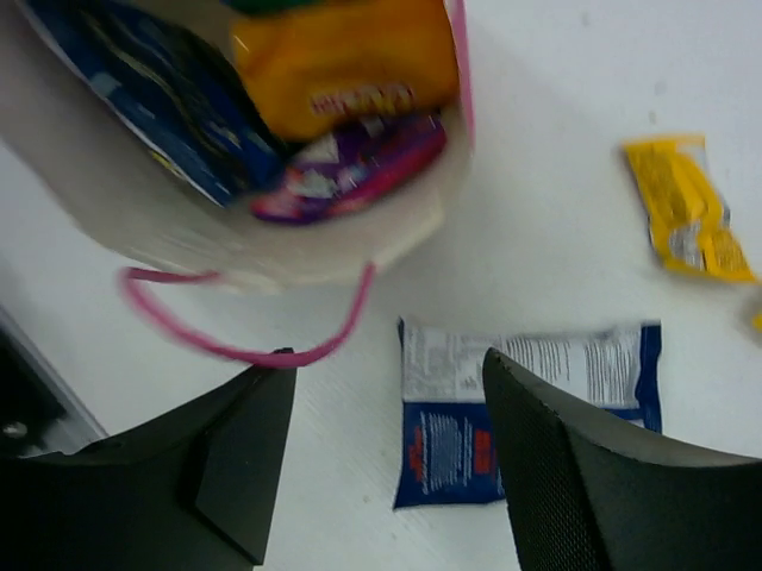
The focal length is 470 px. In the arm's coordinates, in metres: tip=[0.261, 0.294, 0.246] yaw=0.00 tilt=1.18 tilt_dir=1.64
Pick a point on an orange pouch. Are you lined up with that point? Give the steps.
Orange pouch: pixel (345, 66)
Going straight down, the gripper lands at: (435, 395)
Gap right in the image ≈ -0.036 m
Gap up in the image ≈ 0.175 m
Image right, in the arm's axes = (cos(yaw), sin(yaw)) = (cos(0.00), sin(0.00)) = (1.000, 0.000)
Image up, in the arm's axes = (-sin(yaw), cos(yaw)) = (0.000, 1.000)
Move = gap right × image right + gap up × image up = -0.036 × (1.000, 0.000) + 0.175 × (0.000, 1.000) = (-0.036, 0.175) m
New position = tip + move = (0.261, 0.294) + (-0.036, 0.175) = (0.225, 0.469) m
Distance to move = √((-0.036)² + 0.175²) = 0.179 m
Lined up (within 0.02 m)? 0.179 ≥ 0.02, so no
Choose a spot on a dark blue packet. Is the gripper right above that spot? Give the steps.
Dark blue packet: pixel (155, 95)
Going straight down, the gripper lands at: (435, 395)
Gap right in the image ≈ -0.139 m
Gap up in the image ≈ 0.154 m
Image right, in the arm's axes = (cos(yaw), sin(yaw)) = (cos(0.00), sin(0.00)) = (1.000, 0.000)
Image up, in the arm's axes = (-sin(yaw), cos(yaw)) = (0.000, 1.000)
Move = gap right × image right + gap up × image up = -0.139 × (1.000, 0.000) + 0.154 × (0.000, 1.000) = (-0.139, 0.154) m
New position = tip + move = (0.261, 0.294) + (-0.139, 0.154) = (0.122, 0.448) m
Distance to move = √((-0.139)² + 0.154²) = 0.207 m
Lined up (within 0.02 m)? 0.207 ≥ 0.02, so no
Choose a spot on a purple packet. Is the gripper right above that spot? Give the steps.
Purple packet: pixel (351, 167)
Going straight down, the gripper lands at: (435, 395)
Gap right in the image ≈ -0.043 m
Gap up in the image ≈ 0.137 m
Image right, in the arm's axes = (cos(yaw), sin(yaw)) = (cos(0.00), sin(0.00)) = (1.000, 0.000)
Image up, in the arm's axes = (-sin(yaw), cos(yaw)) = (0.000, 1.000)
Move = gap right × image right + gap up × image up = -0.043 × (1.000, 0.000) + 0.137 × (0.000, 1.000) = (-0.043, 0.137) m
New position = tip + move = (0.261, 0.294) + (-0.043, 0.137) = (0.218, 0.431) m
Distance to move = √((-0.043)² + 0.137²) = 0.144 m
Lined up (within 0.02 m)? 0.144 ≥ 0.02, so no
